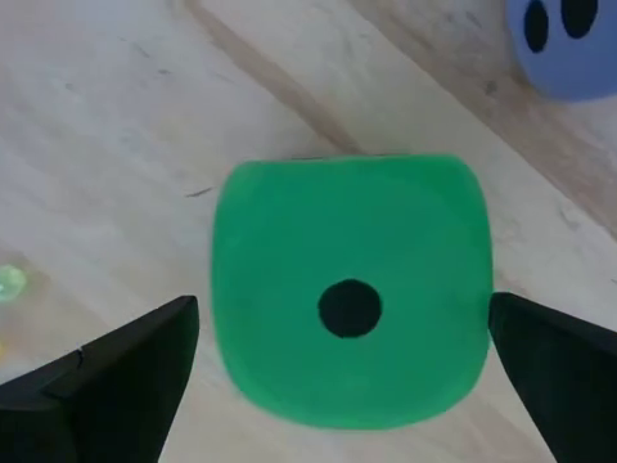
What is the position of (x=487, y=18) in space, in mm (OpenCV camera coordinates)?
(66, -79, 154)

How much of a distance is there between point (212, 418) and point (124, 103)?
0.15 m

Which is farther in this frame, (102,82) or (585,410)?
(102,82)

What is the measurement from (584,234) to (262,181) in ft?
0.45

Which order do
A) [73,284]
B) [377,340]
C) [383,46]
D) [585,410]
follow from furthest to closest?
[73,284]
[383,46]
[377,340]
[585,410]

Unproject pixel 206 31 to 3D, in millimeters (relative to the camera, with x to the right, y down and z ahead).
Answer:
(-41, -80, 165)

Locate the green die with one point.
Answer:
(350,302)

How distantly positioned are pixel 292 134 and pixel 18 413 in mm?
139

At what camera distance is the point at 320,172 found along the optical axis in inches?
4.48

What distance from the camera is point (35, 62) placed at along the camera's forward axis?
17.5 cm

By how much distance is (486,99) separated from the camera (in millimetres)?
161

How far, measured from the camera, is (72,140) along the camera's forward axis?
7.14 inches

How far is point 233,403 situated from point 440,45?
0.598 feet

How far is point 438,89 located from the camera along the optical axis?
161 millimetres

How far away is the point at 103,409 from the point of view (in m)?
0.07

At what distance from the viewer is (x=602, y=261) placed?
17.0 cm

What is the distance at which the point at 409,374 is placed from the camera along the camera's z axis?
113mm

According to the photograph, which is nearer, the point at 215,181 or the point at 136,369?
the point at 136,369
